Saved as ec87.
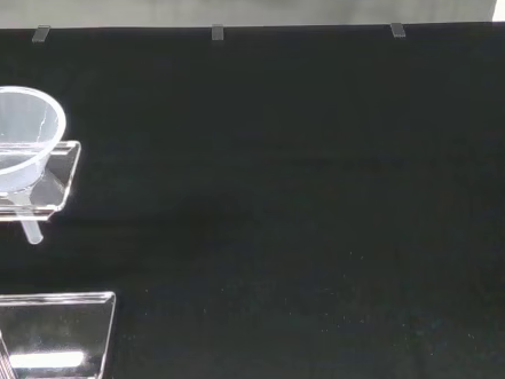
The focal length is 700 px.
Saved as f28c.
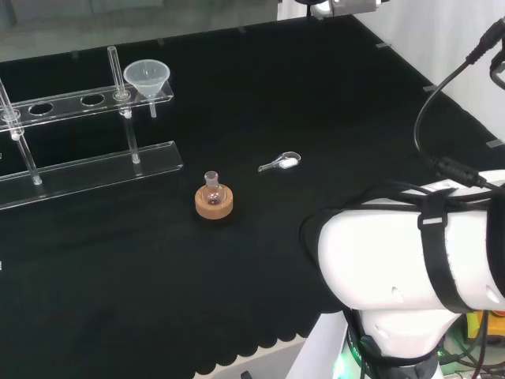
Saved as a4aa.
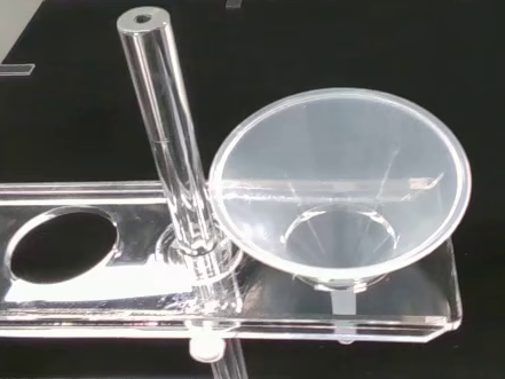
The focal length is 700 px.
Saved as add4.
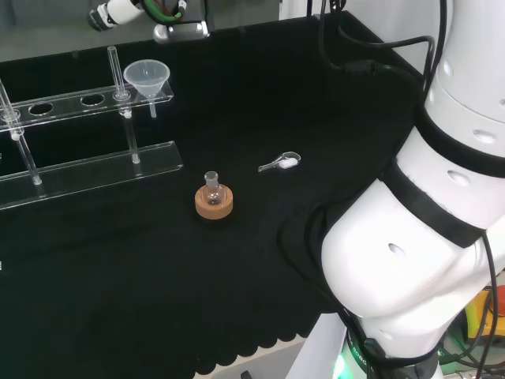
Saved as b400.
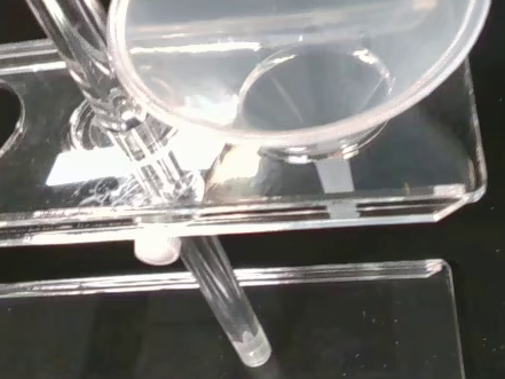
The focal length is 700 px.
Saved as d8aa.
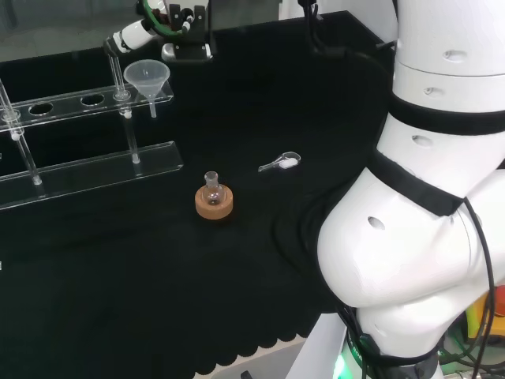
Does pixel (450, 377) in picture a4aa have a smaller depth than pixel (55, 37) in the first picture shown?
Yes
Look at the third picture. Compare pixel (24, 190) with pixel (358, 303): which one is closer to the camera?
Pixel (358, 303)
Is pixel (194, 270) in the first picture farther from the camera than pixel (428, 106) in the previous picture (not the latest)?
Yes
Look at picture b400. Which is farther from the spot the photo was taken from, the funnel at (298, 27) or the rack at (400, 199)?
The funnel
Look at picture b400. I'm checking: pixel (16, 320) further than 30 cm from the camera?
Yes
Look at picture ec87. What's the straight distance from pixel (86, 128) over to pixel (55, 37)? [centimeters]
25 cm
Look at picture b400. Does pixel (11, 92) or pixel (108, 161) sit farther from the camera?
Pixel (11, 92)
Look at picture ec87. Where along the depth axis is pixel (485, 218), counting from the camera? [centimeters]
73 cm
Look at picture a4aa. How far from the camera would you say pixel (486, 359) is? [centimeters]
44 cm
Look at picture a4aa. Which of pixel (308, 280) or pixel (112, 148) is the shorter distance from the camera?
Pixel (308, 280)
